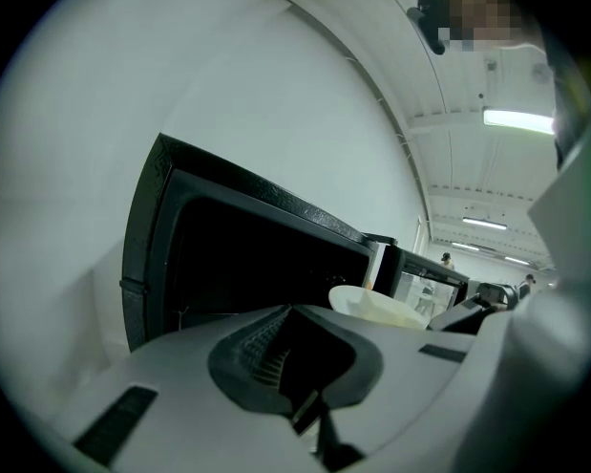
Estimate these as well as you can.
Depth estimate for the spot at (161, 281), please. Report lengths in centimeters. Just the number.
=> 8.0
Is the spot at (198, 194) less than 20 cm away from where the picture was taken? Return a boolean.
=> True
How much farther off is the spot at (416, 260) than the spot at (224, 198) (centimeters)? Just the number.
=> 14.8
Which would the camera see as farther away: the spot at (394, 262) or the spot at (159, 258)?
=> spot at (394, 262)
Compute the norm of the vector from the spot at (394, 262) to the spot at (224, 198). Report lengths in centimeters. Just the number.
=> 30.0
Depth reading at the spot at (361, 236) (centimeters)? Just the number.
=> 23.2
